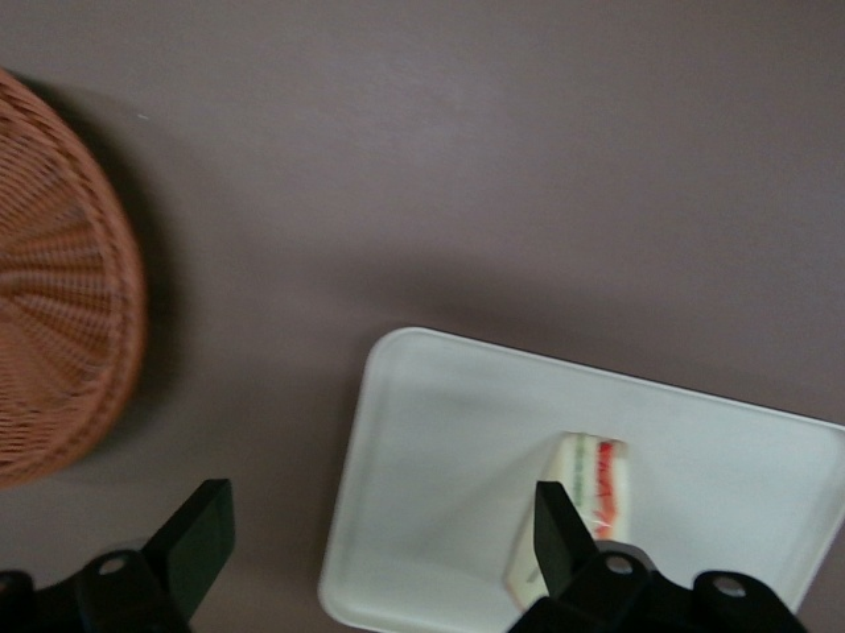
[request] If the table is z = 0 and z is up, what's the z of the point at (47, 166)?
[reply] About 17 millimeters.
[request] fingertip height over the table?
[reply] About 212 millimeters.
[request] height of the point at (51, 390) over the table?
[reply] About 15 millimeters.
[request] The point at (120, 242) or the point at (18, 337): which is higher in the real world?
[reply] The point at (120, 242).
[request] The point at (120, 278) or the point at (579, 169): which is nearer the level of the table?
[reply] The point at (579, 169).
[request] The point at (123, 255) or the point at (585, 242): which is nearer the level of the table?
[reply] The point at (585, 242).
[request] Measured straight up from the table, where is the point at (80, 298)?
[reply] About 15 millimeters.
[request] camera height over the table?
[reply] About 358 millimeters.
